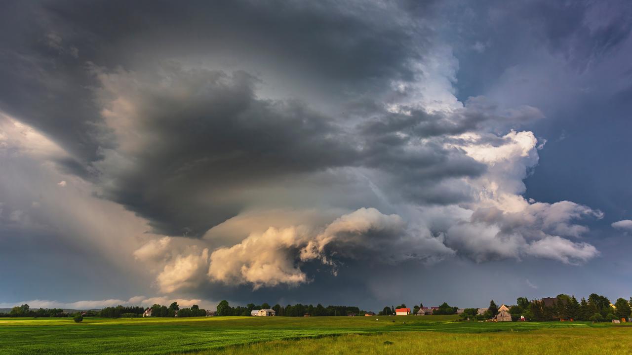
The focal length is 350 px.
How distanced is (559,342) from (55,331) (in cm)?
8742

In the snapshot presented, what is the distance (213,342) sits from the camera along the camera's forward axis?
150 ft

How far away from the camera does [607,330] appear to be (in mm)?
73938

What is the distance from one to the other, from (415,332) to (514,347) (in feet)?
103

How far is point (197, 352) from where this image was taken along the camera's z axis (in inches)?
1454

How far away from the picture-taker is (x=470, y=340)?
4922 centimetres

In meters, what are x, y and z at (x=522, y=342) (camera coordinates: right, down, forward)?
(26.60, 21.34, 45.53)

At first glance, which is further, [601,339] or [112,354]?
[601,339]

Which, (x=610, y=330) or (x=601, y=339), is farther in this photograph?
(x=610, y=330)

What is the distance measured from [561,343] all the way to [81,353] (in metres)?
55.1

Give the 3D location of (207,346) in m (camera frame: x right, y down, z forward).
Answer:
(-12.40, 19.38, 40.38)

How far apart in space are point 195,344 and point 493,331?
204 feet

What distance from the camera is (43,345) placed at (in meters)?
41.8

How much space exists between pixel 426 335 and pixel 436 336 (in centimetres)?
407

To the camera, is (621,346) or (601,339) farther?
(601,339)

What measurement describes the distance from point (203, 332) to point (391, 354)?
46.3 m

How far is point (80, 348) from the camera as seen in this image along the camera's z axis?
3897cm

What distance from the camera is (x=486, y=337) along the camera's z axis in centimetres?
5291

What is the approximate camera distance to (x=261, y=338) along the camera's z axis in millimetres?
51531

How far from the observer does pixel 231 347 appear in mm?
40750

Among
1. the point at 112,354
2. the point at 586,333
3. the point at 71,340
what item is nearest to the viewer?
the point at 112,354

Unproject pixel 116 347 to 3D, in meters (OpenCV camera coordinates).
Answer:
(-23.01, 19.57, 40.66)

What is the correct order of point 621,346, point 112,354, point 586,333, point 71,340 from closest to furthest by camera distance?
point 112,354 → point 621,346 → point 71,340 → point 586,333
